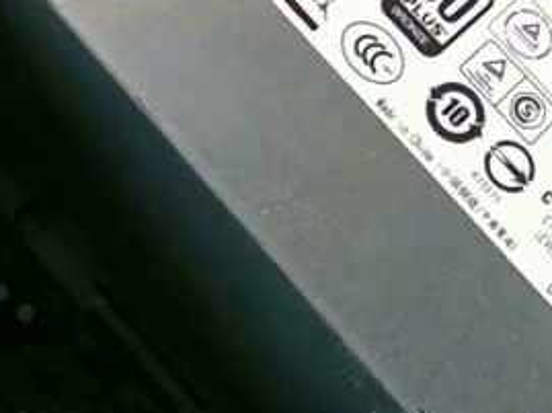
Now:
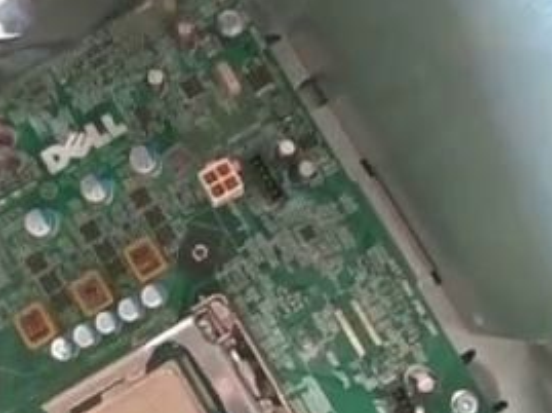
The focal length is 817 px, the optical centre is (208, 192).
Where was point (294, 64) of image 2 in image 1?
[5, 191]
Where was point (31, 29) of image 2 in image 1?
out of view
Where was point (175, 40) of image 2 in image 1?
out of view
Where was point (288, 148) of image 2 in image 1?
[1, 294]
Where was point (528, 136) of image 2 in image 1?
[198, 283]
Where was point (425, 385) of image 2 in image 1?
out of view
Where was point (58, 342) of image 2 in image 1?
out of view
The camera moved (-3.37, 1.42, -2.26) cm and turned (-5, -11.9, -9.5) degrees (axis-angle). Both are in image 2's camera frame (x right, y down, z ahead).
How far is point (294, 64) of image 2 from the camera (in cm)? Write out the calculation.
Same point in image 1: (5, 191)
Lens distortion: small
Corrected for the turn = (5, 191) rotated by (5, 11.9, 9.5) degrees = (186, 102)
Disparity in x = 186 - 294 = -108 px
Pixels from centre = 186 - 208 = -22 px
Depth = (focal length * move right - pixels from centre * move ahead) / disparity = (817 * (-3.37) - (-22) * (-2.26)) / (-108) = (-2753.29 - 49.72) / (-108) = -2803.01 / (-108) = 26.0 cm
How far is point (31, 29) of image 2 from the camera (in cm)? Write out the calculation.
Same point in image 1: out of view, so can't triangulate
Depth by eye ~ 19.2 cm
